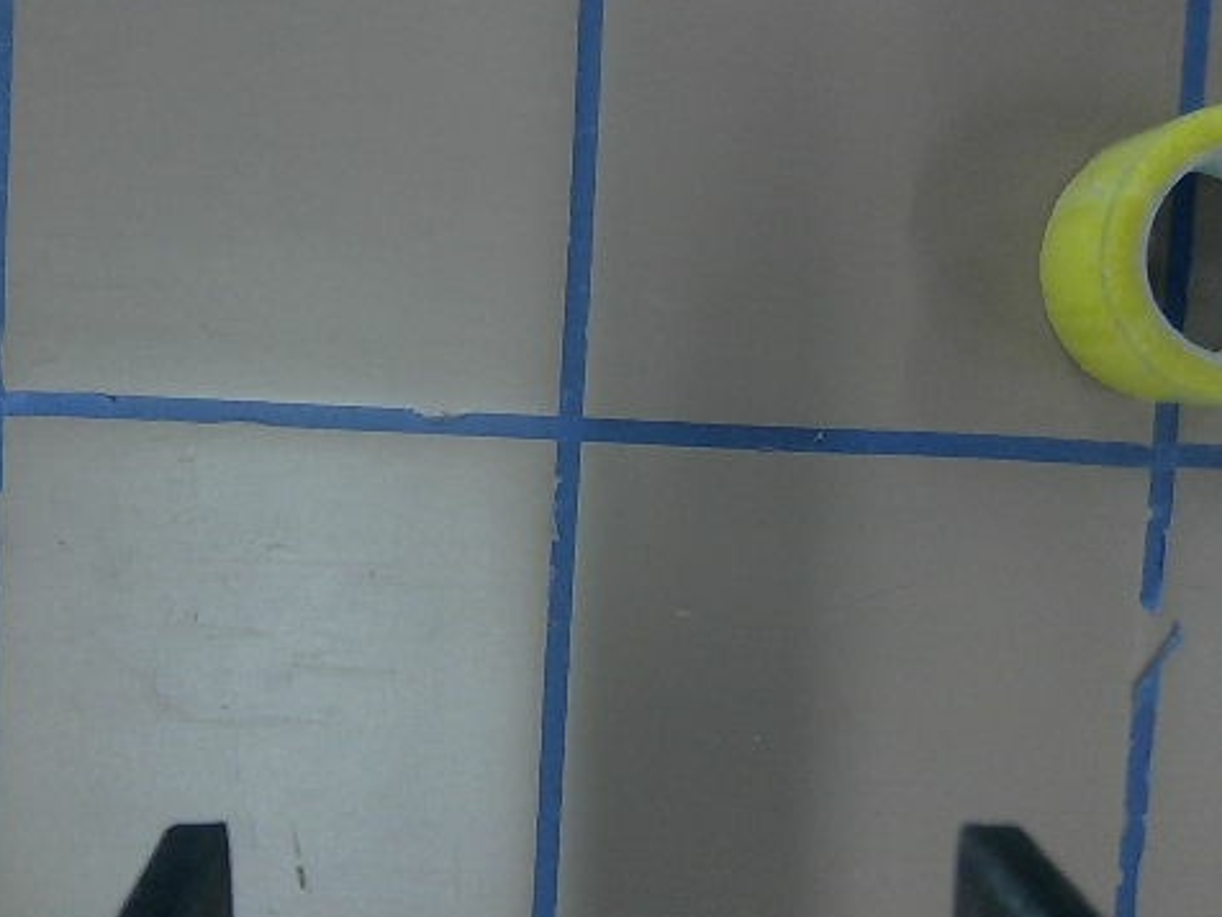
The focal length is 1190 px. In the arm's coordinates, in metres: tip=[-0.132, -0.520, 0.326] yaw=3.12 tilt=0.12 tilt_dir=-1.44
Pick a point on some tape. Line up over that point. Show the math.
Tape: pixel (1089, 268)
Going straight down, the gripper lands at: (544, 565)
Gap right in the image ≈ 0.204 m
Gap up in the image ≈ 0.112 m
Image right, in the arm's axes = (cos(yaw), sin(yaw)) = (cos(3.12), sin(3.12)) = (-1.000, 0.022)
Image up, in the arm's axes = (-sin(yaw), cos(yaw)) = (-0.022, -1.000)
Move = gap right × image right + gap up × image up = 0.204 × (-1.000, 0.022) + 0.112 × (-0.022, -1.000) = (-0.206, -0.108) m
New position = tip + move = (-0.132, -0.520) + (-0.206, -0.108) = (-0.338, -0.628) m
Distance to move = √((-0.206)² + (-0.108)²) = 0.233 m
Already lined up (within 0.02 m)? 0.233 ≥ 0.02, so no
